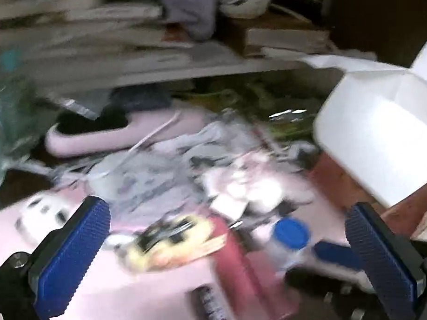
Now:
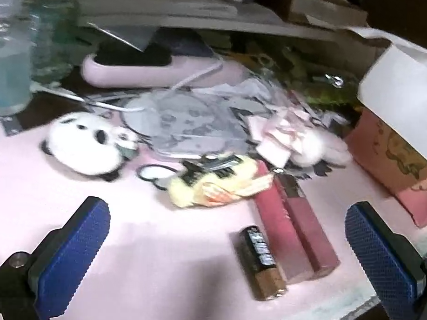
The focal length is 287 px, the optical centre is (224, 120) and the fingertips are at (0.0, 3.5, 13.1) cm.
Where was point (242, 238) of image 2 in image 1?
[195, 298]
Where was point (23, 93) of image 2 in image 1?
out of view
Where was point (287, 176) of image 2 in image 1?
[242, 231]
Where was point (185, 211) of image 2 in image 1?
[143, 275]
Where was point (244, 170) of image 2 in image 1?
[197, 232]
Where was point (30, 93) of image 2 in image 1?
[2, 172]
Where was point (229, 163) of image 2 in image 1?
[181, 227]
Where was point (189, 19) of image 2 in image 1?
[141, 75]
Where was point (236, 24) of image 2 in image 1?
[189, 72]
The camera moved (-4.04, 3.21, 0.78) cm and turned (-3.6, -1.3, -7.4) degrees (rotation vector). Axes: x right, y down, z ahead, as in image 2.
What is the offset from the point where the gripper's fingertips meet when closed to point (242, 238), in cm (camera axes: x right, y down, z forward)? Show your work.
In image 1: (195, 298)
Lens distortion: too large to triangulate
Depth ≈ 16.4 cm
Right of the camera ≈ 1.1 cm
Down from the camera ≈ 7.2 cm
From the fingertips = (right, down, depth) - fingertips = (1.1, 7.2, 16.4) - (0.0, 3.5, 13.1) = (1.1, 3.7, 3.3) cm
Between the fingers? no
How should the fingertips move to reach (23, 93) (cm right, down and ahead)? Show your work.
In image 1: out of view, so can't triangulate
Depth ≈ 18.9 cm
Right of the camera ≈ -16.2 cm
Down from the camera ≈ -2.1 cm
From the fingertips = (right, down, depth) - fingertips = (-16.2, -2.1, 18.9) - (0.0, 3.5, 13.1) = (-16.2, -5.6, 5.8) cm
Between the fingers? no
